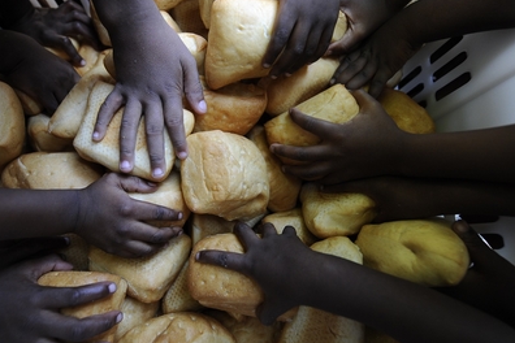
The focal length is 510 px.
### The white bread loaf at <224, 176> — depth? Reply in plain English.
It's about 43.9cm away.

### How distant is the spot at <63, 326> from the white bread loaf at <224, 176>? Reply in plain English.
I'd say 18.0cm.

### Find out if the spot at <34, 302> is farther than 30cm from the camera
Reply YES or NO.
YES

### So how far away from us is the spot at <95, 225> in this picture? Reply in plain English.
Somewhere near 43.1cm.

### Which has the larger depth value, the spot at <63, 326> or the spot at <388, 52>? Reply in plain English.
The spot at <388, 52> is the more distant one.

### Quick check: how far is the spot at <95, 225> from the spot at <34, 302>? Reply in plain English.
It comes to 7.9cm.

